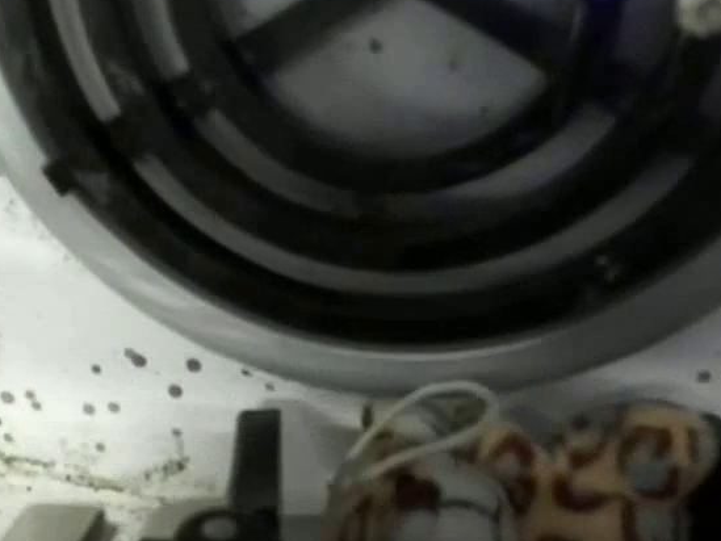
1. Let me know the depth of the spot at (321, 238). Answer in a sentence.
The camera sees the spot at (321, 238) at a depth of 14.3 cm.
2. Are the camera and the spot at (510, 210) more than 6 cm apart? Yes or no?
yes
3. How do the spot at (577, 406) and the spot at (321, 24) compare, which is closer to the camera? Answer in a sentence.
From the camera's viewpoint, the closer of the spot at (577, 406) and the spot at (321, 24) is the spot at (321, 24).
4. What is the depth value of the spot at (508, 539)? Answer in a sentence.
The z-distance from the camera to the spot at (508, 539) is 12.5 cm.
